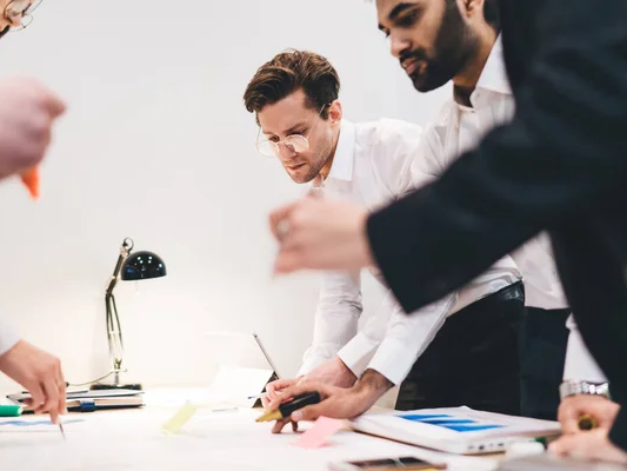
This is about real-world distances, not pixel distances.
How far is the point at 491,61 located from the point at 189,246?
1.74 metres

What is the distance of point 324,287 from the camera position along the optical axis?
8.00ft

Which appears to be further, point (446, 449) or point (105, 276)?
point (105, 276)

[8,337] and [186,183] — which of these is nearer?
[8,337]

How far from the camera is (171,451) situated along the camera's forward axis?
1.29m

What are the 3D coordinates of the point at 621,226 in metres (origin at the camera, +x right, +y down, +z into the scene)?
(0.28, -0.01, 0.67)

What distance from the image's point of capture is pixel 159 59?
10.0ft

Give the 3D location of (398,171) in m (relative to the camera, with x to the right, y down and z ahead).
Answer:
(0.28, -0.21, 2.47)

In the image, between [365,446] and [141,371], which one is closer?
[365,446]

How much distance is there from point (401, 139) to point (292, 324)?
1057 millimetres

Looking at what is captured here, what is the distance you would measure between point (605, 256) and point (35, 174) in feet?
2.21

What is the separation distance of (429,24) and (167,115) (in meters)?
1.74

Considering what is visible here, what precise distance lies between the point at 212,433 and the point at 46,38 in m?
2.01

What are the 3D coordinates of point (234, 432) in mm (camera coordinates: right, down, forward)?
(-161, 402, 1502)

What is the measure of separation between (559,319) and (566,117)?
113 centimetres

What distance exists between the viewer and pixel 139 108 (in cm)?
301

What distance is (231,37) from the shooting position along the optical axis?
317cm

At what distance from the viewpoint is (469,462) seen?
1.11 m

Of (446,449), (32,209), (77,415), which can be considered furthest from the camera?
(32,209)

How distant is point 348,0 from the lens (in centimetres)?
335

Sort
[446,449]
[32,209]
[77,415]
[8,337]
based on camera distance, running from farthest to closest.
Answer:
[32,209] > [77,415] > [8,337] > [446,449]

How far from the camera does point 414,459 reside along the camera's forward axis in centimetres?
109

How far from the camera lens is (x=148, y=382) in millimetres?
2910
